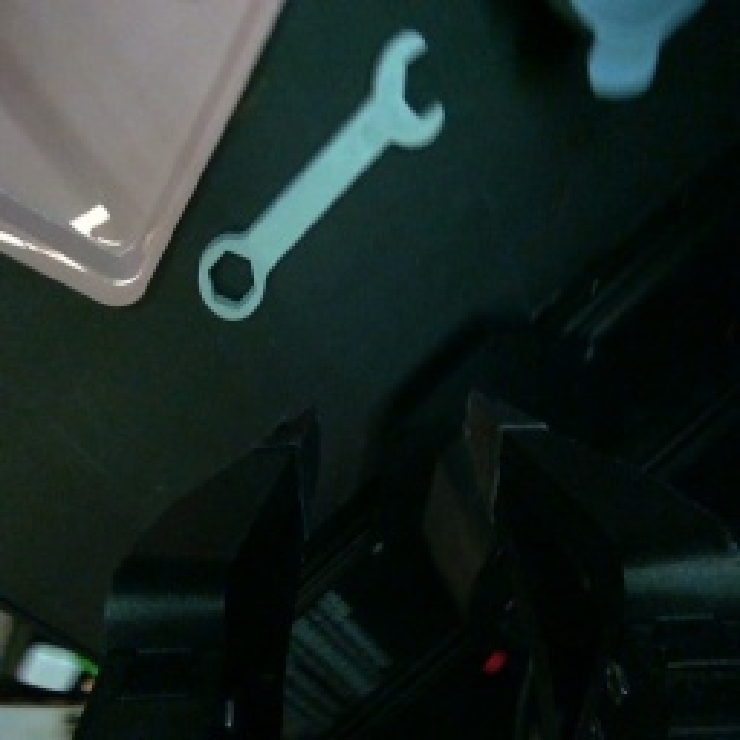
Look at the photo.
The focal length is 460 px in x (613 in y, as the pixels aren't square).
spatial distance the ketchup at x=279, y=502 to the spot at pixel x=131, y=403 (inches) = ketchup not found
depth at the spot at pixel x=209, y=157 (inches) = 8.7
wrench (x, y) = x=319, y=177
